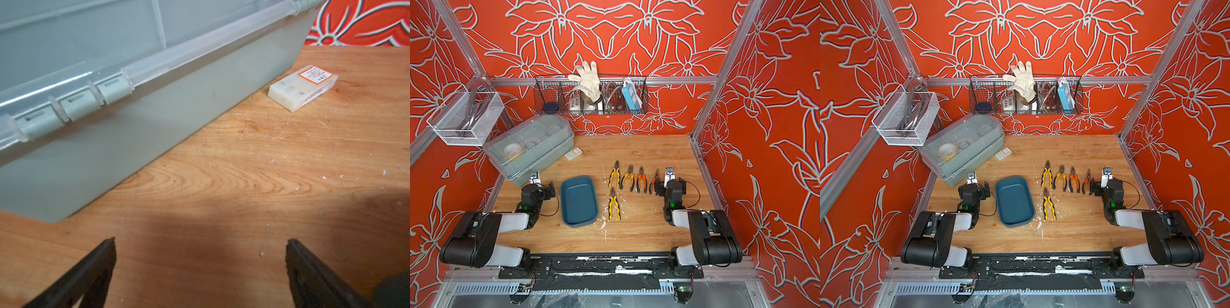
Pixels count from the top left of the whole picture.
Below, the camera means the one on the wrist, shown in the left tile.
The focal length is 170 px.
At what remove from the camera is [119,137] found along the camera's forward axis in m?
0.13

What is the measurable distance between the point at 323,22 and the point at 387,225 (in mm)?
387

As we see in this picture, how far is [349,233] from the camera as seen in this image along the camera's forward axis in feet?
0.51

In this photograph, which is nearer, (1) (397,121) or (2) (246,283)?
(2) (246,283)

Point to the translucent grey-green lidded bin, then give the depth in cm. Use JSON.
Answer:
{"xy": [134, 127], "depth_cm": 13.3}

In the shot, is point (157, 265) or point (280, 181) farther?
point (280, 181)

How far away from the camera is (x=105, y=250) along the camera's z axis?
0.09 meters

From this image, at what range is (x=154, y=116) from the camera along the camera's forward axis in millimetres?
140

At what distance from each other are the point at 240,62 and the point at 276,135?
3.76 inches

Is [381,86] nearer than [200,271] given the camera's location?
No

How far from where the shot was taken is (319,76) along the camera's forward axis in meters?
0.27

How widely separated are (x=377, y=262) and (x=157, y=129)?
0.20 metres

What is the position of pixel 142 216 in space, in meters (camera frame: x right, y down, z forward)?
(-0.060, 0.056, 0.163)

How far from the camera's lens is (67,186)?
0.413 ft

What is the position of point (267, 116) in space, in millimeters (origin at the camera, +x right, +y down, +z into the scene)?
(87, -49, 242)

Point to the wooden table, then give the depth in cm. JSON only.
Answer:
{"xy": [242, 165], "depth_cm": 19.7}

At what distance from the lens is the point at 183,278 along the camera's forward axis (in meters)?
0.14

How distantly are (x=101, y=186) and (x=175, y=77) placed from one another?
113 mm

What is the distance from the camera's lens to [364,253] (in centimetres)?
14.7
